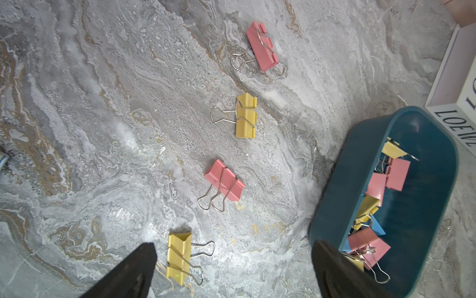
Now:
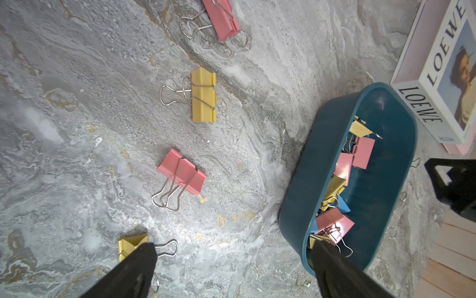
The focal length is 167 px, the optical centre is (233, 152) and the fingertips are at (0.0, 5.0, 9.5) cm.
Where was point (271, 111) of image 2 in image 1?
[303, 130]
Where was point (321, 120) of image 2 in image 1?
[352, 140]
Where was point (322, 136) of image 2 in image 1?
[353, 155]
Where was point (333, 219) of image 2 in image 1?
[366, 240]
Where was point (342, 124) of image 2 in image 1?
[373, 144]
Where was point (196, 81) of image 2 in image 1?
[243, 103]
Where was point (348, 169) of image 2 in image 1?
[382, 190]
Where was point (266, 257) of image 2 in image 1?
[295, 273]
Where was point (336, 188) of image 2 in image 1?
[369, 207]
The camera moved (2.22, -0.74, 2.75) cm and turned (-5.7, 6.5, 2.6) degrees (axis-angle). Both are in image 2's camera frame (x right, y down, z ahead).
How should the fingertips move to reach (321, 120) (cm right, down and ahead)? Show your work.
In image 1: (352, 140)
Lens distortion: small
With the camera's turn undone = (352, 140) rotated by (5.7, -6.5, -2.6) degrees = (326, 120)
Parallax in x = 326 - 321 = 5 px, too small to triangulate
Depth by eye ≈ 24.0 cm
Right of the camera ≈ 12.7 cm
Down from the camera ≈ -4.3 cm
Offset = (right, down, depth) - fingertips = (12.7, -4.3, 24.0) - (0.0, 5.0, 9.5) = (12.7, -9.3, 14.5) cm
Between the fingers? no
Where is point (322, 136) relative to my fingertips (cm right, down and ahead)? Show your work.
In image 1: (353, 155)
Lens distortion: small
With the camera's turn undone = (353, 155) rotated by (5.7, -6.5, -2.6) degrees = (326, 134)
Parallax in x = 326 - 322 = 4 px, too small to triangulate
Depth by eye ≈ 22.6 cm
Right of the camera = (x - centre x) · depth / focal length = (322 - 233) · 22.6 / 167 = 12.0 cm
Down from the camera = (y - centre y) · depth / focal length = (136 - 152) · 22.6 / 167 = -2.2 cm
Offset = (right, down, depth) - fingertips = (12.0, -2.2, 22.6) - (0.0, 5.0, 9.5) = (12.0, -7.2, 13.1) cm
Between the fingers? no
